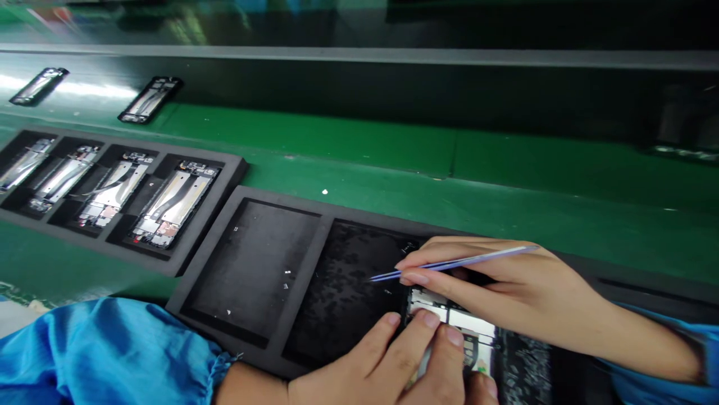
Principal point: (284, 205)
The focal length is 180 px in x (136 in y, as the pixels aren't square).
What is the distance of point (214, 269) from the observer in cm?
22.4

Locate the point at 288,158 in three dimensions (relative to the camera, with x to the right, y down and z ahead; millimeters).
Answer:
(6, -97, 276)

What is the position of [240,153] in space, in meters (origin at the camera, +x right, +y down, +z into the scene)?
(-0.072, -0.111, 0.288)

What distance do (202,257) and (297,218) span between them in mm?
131

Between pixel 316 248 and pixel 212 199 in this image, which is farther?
pixel 212 199

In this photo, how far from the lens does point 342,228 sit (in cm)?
22.0

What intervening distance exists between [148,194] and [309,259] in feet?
0.898

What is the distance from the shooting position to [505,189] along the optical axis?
22.2cm

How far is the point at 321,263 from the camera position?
0.209 metres

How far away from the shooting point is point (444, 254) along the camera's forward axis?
0.134 metres

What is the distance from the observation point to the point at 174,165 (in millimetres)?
287

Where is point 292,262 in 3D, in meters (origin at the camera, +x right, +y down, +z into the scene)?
(0.009, 0.090, 0.213)

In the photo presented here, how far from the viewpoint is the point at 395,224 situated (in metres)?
0.194

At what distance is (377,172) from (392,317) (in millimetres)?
219

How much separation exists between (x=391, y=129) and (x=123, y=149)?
1.501 feet

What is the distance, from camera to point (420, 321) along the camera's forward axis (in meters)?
0.152

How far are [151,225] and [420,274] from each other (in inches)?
12.55

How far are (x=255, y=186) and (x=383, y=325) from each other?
24.7 cm

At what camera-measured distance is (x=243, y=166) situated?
26.2 cm
